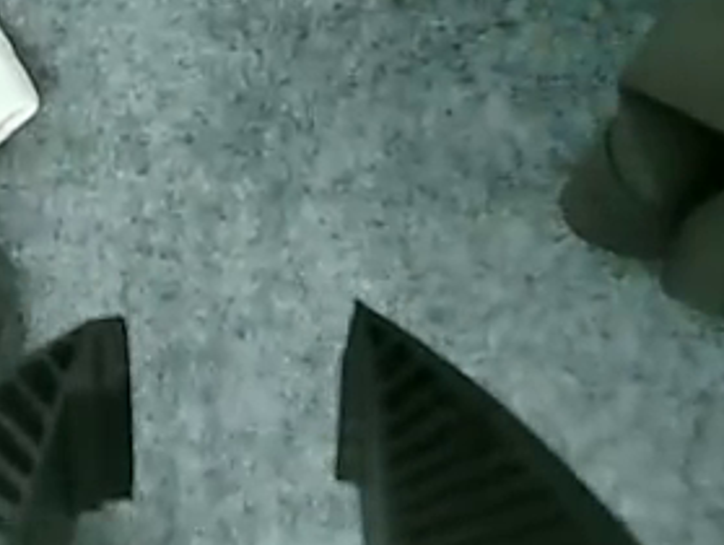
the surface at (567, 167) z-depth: 0.188 m
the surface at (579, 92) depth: 0.187 m
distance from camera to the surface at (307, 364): 0.194 m
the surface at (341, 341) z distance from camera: 0.194 m
